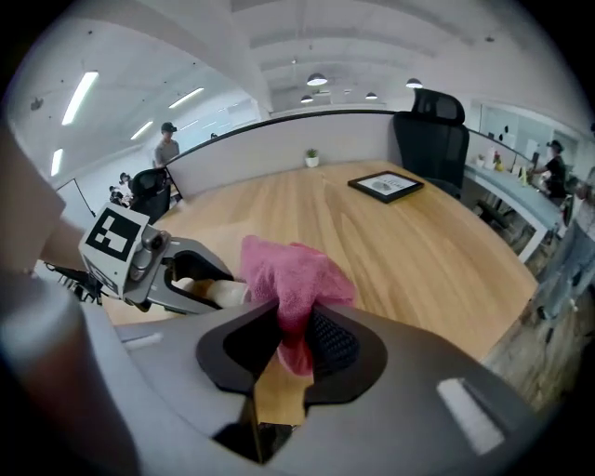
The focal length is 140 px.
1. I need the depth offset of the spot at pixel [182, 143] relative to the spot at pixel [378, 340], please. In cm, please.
374.4 centimeters
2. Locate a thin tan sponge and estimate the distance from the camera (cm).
I can't find the thin tan sponge in this picture.
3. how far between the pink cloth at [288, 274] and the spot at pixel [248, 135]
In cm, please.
73.3 centimeters
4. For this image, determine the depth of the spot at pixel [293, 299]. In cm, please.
8.7 centimeters
